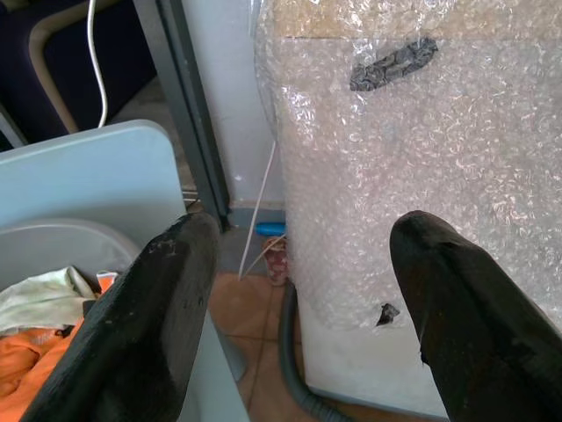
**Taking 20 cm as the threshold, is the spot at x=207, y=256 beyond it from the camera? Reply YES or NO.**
NO.

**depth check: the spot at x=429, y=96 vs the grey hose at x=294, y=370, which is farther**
The grey hose at x=294, y=370.

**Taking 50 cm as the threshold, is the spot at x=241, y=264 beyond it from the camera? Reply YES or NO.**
YES.

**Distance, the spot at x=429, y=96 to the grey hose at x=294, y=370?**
76 cm.

